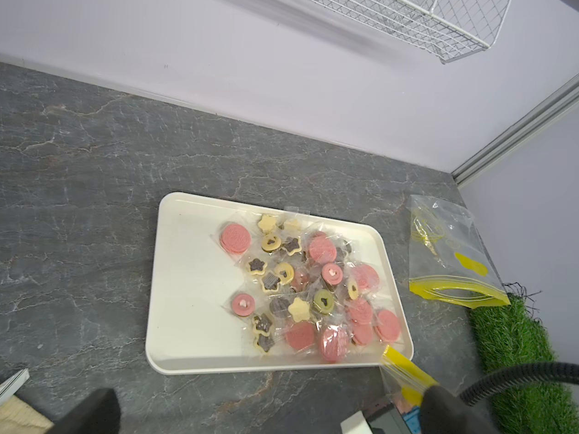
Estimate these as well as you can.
### Where's the white tray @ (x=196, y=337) relative to the claw, left or right?
left

